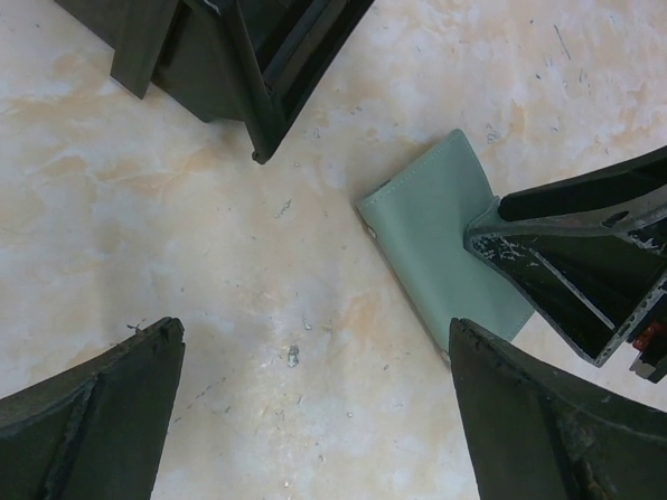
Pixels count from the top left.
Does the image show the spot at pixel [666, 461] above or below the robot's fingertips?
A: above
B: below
B
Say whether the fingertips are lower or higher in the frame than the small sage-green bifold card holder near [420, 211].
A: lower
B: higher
A
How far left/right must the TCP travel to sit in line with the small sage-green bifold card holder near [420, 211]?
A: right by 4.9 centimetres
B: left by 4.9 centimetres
A
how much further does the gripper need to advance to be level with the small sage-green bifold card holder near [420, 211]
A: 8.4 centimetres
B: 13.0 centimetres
A
